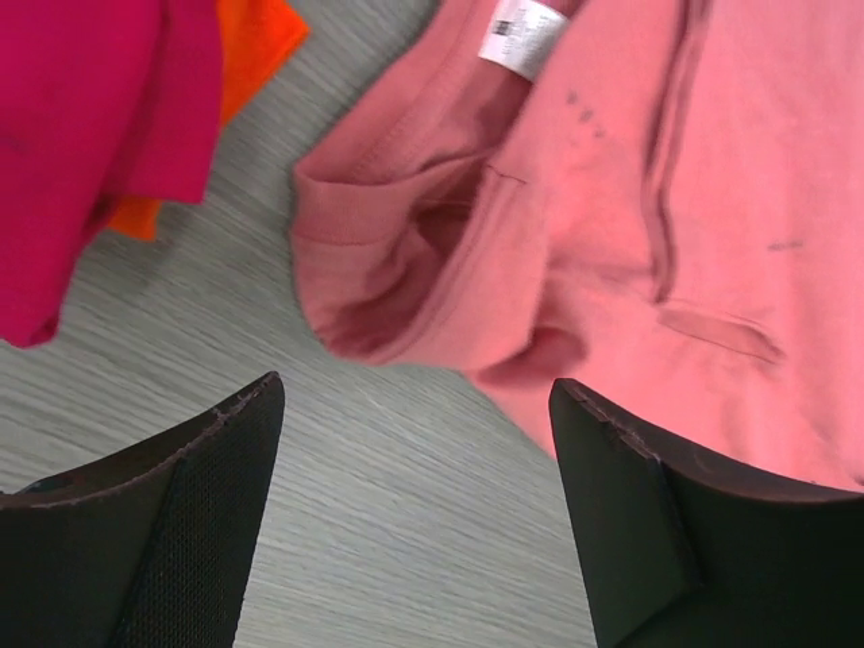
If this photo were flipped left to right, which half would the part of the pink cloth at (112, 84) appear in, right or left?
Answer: right
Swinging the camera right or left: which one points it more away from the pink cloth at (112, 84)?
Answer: right
